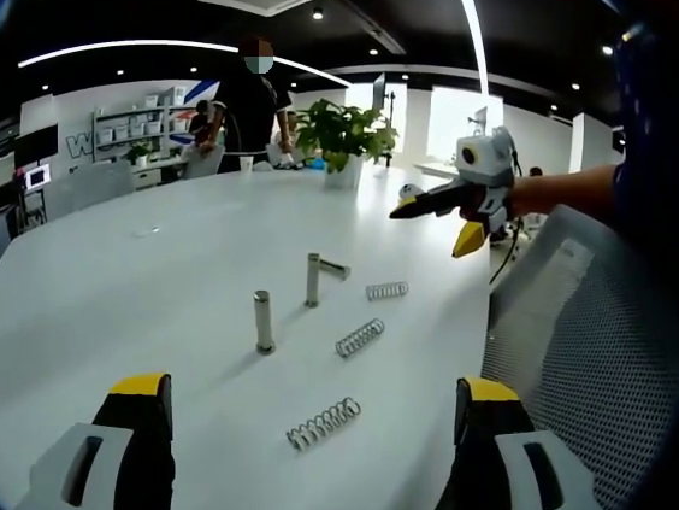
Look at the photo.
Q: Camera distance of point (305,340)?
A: It's roughly 8.8 inches from the lens.
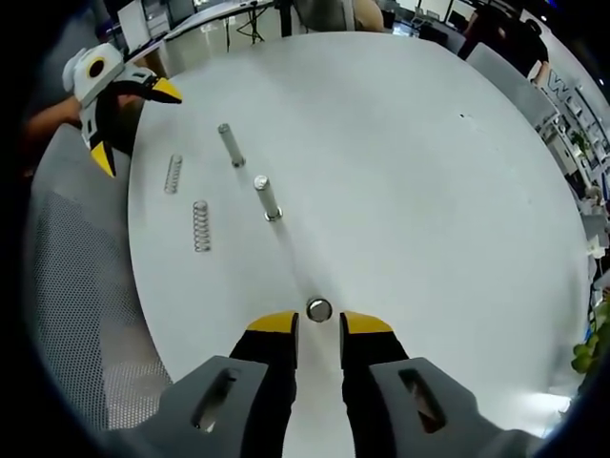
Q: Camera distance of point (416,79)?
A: It's roughly 12.6 inches from the lens.
